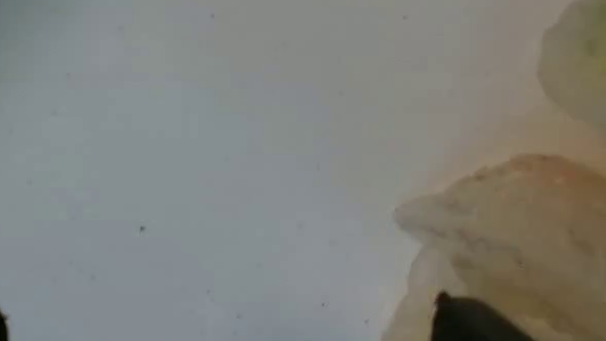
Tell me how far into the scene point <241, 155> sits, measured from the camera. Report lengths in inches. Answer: 6.9 in
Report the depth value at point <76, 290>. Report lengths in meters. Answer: 0.180 m
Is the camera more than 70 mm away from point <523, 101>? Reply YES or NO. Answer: YES
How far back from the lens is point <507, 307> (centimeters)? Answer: 16.6 cm
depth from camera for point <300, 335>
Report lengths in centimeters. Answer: 17.6 cm
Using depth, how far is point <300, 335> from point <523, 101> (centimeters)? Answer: 5.8 cm
